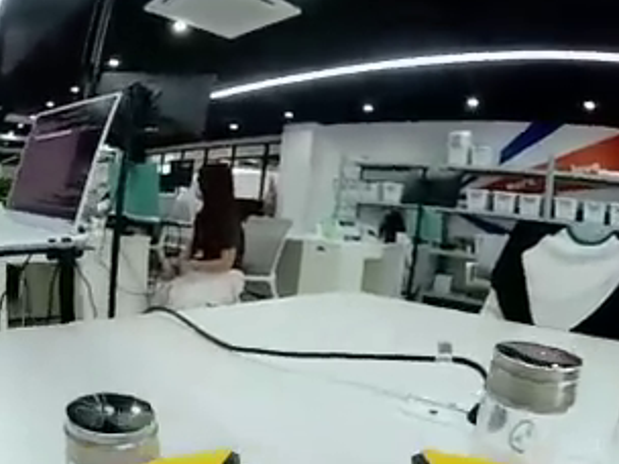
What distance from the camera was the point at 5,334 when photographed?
0.449 m

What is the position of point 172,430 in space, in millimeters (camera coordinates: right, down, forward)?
(-114, 160, 313)

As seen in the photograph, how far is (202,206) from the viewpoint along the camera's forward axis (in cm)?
231.5

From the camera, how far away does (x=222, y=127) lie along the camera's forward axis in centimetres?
608.0

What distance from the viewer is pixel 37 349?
16.92 inches

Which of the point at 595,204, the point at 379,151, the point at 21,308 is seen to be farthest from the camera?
the point at 379,151

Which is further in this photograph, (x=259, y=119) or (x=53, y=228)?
(x=259, y=119)

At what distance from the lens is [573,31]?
3.041m

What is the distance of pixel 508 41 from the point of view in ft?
11.737

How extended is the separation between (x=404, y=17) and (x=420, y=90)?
75.10 inches

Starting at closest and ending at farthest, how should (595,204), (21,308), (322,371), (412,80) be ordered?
(322,371) → (21,308) → (595,204) → (412,80)

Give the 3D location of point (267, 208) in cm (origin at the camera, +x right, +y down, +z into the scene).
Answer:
(-58.3, -33.0, 599.4)

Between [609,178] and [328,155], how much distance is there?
3703 millimetres

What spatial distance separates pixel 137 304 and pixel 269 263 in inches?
30.83

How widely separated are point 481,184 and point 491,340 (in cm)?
481.8

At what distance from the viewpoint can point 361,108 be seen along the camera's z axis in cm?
576.0

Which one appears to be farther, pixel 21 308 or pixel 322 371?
pixel 21 308

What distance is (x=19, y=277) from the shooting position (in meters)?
1.817

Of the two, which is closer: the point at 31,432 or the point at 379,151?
the point at 31,432

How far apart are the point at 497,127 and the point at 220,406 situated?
18.454 ft

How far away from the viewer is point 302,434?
0.334 meters

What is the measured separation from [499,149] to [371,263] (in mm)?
2620

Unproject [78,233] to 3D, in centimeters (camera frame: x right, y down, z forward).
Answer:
(-36.0, -0.4, 60.3)
